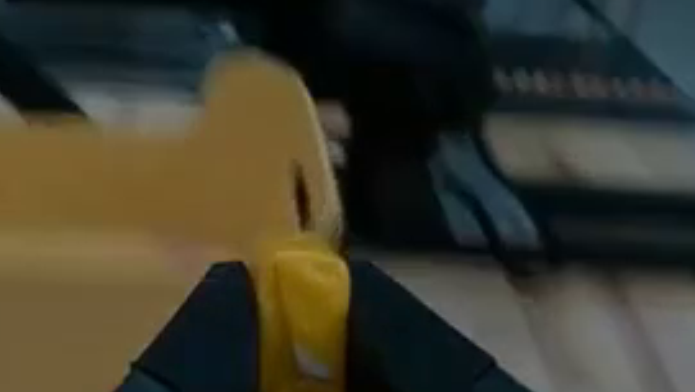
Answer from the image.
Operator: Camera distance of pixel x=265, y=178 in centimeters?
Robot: Approx. 44.3 cm
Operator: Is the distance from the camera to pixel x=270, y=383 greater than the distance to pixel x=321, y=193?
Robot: No
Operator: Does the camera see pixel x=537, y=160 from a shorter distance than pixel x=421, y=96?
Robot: No
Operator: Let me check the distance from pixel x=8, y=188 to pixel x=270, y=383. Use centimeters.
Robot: Approx. 38.8 cm
